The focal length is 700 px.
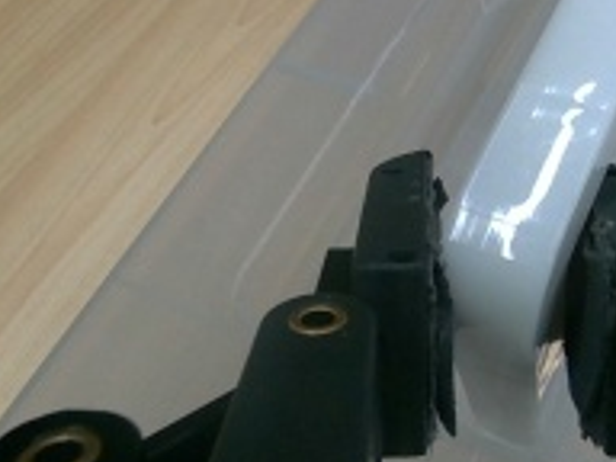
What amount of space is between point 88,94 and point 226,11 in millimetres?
88

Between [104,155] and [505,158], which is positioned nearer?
[505,158]

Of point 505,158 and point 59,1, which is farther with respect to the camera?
point 59,1

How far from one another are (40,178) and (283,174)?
4.67 inches

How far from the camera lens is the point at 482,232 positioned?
0.300 feet

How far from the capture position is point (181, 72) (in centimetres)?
39.5

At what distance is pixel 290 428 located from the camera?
63 mm

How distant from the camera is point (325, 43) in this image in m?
0.397

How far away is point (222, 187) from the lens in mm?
364

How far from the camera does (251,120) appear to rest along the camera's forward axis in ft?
1.244

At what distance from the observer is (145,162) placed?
1.226ft

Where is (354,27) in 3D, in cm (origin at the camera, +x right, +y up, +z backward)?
(2.7, 11.7, -40.0)

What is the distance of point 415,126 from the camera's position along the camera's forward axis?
371 mm

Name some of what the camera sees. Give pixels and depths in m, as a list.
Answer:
- white bar [569, 126]: 0.093 m

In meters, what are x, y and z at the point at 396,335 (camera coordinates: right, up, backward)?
(0.011, -0.013, -0.084)

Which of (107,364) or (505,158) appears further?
(107,364)

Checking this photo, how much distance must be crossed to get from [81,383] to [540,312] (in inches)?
11.04

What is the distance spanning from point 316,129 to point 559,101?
0.284 meters
